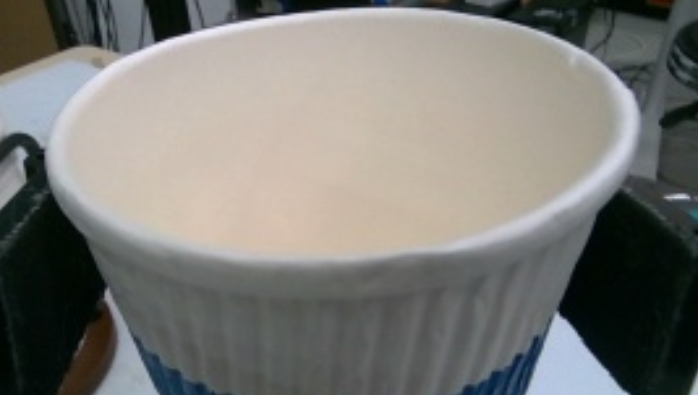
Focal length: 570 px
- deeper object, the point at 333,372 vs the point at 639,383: The point at 639,383.
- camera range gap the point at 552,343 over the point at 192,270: 24 cm.
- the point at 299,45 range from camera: 10 cm.
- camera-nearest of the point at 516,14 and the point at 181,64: The point at 181,64.
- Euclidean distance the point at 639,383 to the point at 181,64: 8 cm.
